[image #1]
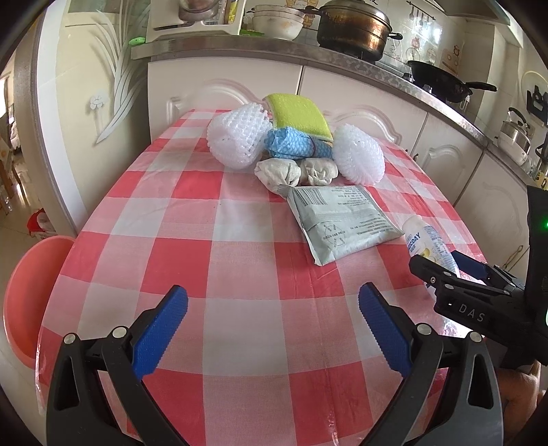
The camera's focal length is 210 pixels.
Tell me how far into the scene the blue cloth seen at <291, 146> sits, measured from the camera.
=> About 23.0 centimeters
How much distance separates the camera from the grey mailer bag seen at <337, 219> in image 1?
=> About 20.0 centimeters
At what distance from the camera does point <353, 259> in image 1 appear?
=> About 19.2 centimeters
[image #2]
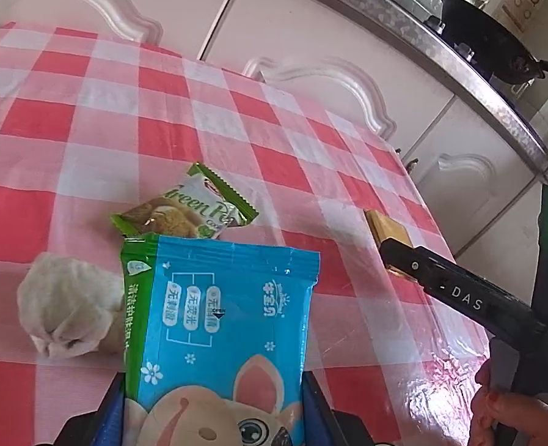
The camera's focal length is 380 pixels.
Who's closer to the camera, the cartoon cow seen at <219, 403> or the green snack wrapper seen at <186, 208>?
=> The cartoon cow
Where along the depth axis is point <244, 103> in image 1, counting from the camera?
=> About 46.5 centimeters
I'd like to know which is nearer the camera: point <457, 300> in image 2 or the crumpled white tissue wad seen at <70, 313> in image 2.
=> The crumpled white tissue wad seen at <70, 313> in image 2
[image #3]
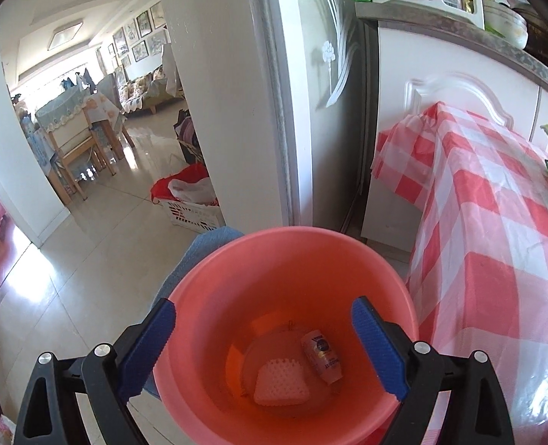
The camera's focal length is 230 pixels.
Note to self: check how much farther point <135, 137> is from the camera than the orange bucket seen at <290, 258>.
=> About 212.5 centimeters
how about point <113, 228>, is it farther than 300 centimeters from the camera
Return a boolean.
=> False
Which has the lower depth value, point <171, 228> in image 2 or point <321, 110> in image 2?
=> Point <171, 228> in image 2
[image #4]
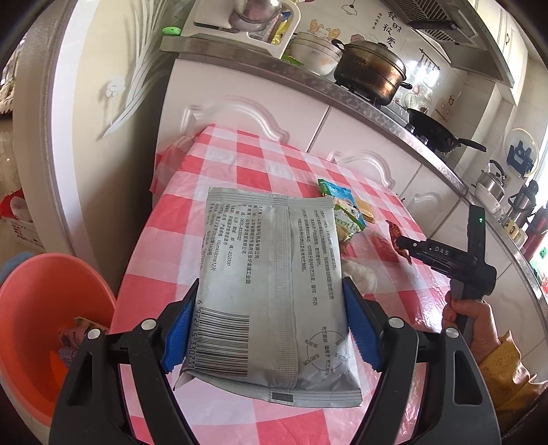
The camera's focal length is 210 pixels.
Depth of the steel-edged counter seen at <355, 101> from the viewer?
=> About 43.1 centimeters
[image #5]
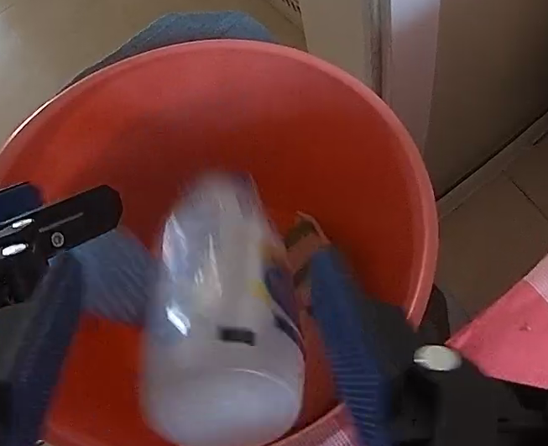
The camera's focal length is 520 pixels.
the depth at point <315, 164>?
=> About 30.9 centimeters
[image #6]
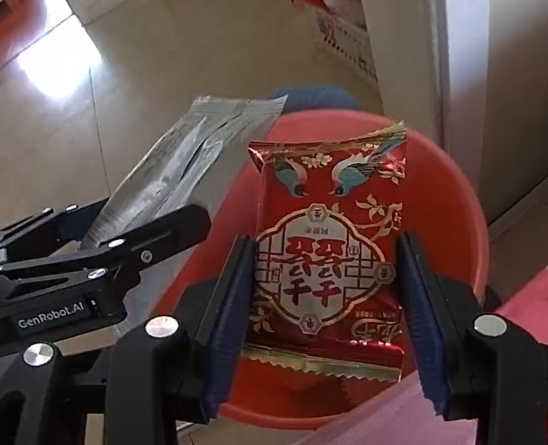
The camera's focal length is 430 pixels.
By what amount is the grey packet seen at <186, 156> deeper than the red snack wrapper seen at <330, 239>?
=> About 11.3 centimeters
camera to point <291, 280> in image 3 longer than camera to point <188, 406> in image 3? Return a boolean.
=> True
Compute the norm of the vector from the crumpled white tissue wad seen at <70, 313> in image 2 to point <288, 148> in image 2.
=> About 30.8 centimeters
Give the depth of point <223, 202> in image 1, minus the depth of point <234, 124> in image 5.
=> -8.3 centimeters
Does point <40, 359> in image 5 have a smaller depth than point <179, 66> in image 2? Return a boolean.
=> True
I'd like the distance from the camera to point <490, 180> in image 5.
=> About 74.0 centimeters
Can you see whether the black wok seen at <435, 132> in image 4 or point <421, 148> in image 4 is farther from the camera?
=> The black wok seen at <435, 132> in image 4
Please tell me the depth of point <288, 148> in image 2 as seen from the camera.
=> About 40.0 centimeters
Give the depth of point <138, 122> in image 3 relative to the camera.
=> About 292.1 centimeters
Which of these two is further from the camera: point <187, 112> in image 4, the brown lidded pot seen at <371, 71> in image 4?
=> The brown lidded pot seen at <371, 71> in image 4
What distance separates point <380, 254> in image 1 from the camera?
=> About 20.1 centimeters
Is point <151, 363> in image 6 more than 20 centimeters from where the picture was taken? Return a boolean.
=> False
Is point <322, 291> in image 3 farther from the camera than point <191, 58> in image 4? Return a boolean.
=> False
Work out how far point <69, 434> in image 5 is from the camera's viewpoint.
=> About 18.5 centimeters
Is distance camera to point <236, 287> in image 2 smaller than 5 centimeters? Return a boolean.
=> False
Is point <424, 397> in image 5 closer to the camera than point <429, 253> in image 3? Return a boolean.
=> True
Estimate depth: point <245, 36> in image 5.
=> About 33.5 centimeters
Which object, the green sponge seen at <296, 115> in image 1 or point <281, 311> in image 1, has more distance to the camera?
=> The green sponge seen at <296, 115> in image 1
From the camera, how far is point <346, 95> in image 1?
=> About 44.9 centimeters
